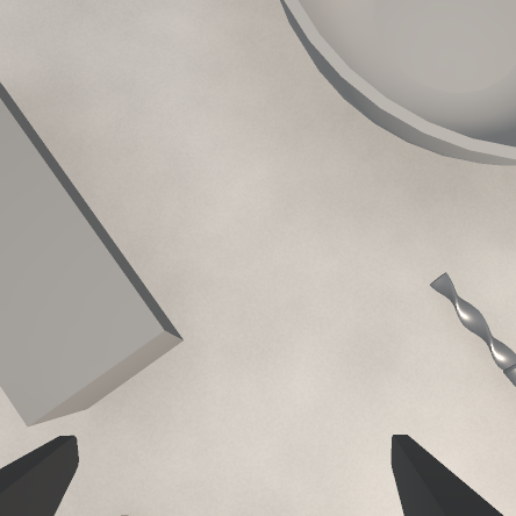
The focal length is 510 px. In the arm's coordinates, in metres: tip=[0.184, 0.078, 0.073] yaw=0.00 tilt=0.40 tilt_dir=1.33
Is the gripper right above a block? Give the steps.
Block: at (15, 237)
Where the gripper would land: (233, 422)
Gap right in the picture ≈ -0.045 m
Gap up in the picture ≈ 0.042 m
Picture right, in the arm's axes = (cos(yaw), sin(yaw)) = (cos(0.00), sin(0.00)) = (1.000, 0.000)
Picture up, in the arm's axes = (-sin(yaw), cos(yaw)) = (0.000, 1.000)
Move = gap right * picture right + gap up * picture up = -0.045 * (1.000, 0.000) + 0.042 * (0.000, 1.000) = (-0.045, 0.042) m
Goal = tip + move = (0.184, 0.078) + (-0.045, 0.042) = (0.139, 0.120) m
Distance to move = sqrt((-0.045)^2 + 0.042^2) = 0.062 m
Lined up (within 0.02 m)? 0.062 >= 0.02, so no
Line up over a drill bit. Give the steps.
Drill bit: at (510, 365)
Where the gripper would land: (233, 422)
Gap right in the picture ≈ 0.081 m
Gap up in the picture ≈ 0.015 m
Picture right, in the arm's axes = (cos(yaw), sin(yaw)) = (cos(0.00), sin(0.00)) = (1.000, 0.000)
Picture up, in the arm's axes = (-sin(yaw), cos(yaw)) = (0.000, 1.000)
Move = gap right * picture right + gap up * picture up = 0.081 * (1.000, 0.000) + 0.015 * (0.000, 1.000) = (0.081, 0.015) m
Goal = tip + move = (0.184, 0.078) + (0.081, 0.015) = (0.265, 0.093) m
Distance to move = sqrt(0.081^2 + 0.015^2) = 0.082 m
Lined up before the move (within 0.02 m)? 0.082 >= 0.02, so no
